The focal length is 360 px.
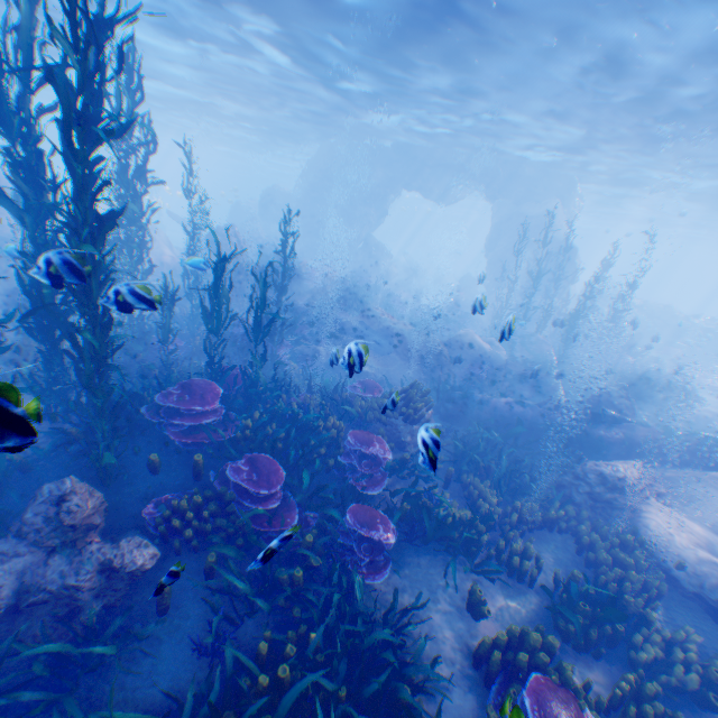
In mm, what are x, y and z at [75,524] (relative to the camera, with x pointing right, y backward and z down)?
(-4146, -5254, 2422)

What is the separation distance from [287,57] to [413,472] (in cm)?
1956

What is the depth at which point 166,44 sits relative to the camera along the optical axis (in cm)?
1812

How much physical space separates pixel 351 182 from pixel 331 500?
32.1m

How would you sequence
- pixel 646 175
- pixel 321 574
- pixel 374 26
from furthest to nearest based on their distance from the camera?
1. pixel 646 175
2. pixel 374 26
3. pixel 321 574

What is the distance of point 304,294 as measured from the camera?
21.8m

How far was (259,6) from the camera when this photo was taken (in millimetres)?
13195

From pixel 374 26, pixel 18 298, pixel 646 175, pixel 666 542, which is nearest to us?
pixel 666 542

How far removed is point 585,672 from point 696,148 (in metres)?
25.0

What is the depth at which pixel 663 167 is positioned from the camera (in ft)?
74.6

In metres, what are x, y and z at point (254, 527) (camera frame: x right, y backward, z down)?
(-1.90, -6.50, 3.06)

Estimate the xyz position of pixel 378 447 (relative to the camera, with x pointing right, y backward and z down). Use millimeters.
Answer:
(445, -8133, 1995)

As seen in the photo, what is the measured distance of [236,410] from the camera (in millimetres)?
8844

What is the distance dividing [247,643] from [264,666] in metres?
0.53

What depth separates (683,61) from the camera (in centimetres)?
1178

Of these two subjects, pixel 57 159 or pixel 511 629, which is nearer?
pixel 511 629

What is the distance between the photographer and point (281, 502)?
6.96 meters

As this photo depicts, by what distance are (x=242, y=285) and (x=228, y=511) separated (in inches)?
587

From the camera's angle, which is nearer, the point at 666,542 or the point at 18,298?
the point at 666,542

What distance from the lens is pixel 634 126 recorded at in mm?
17438

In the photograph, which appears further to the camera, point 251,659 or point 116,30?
point 116,30

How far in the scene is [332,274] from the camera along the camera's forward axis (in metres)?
22.8

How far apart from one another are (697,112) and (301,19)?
54.4ft
